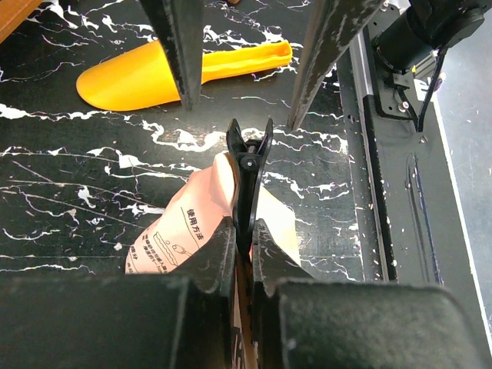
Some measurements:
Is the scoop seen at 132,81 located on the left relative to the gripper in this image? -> yes
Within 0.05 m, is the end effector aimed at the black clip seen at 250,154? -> yes
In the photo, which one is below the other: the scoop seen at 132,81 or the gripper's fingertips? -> The gripper's fingertips.
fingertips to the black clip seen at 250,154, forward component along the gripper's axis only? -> 2.5 cm.
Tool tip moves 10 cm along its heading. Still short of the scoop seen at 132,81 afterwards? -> yes
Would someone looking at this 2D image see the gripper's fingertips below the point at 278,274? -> No.
